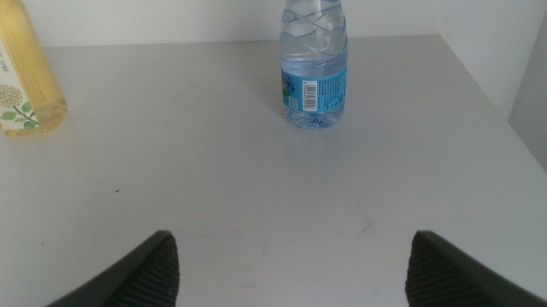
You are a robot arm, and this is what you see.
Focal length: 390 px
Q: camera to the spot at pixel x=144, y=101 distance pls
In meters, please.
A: 0.479 m
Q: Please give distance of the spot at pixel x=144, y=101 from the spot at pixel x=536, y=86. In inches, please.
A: 23.4 in
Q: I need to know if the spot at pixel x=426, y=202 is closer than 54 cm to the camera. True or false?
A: true
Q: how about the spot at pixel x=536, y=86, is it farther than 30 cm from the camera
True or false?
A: true
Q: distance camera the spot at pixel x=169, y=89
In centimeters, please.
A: 50.1 cm
